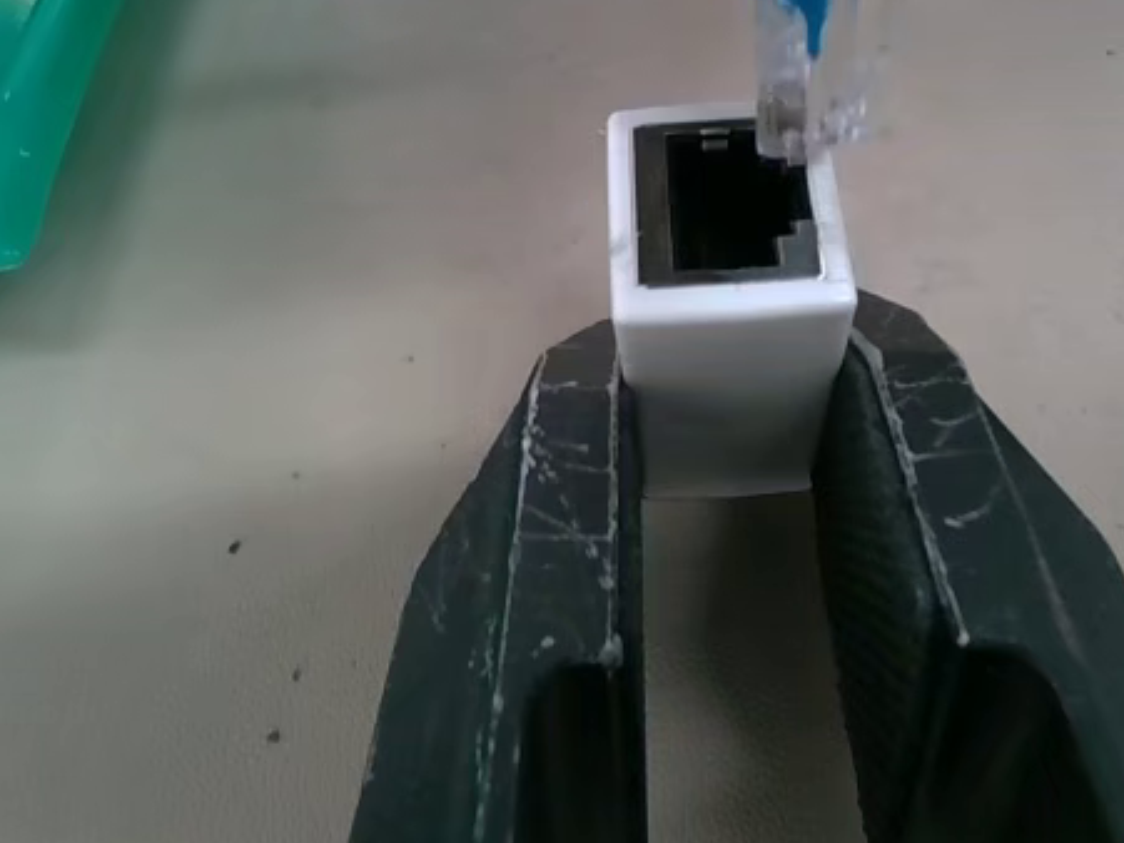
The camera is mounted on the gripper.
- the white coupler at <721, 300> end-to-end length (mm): 36
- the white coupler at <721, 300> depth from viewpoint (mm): 75
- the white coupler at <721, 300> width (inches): 0.7
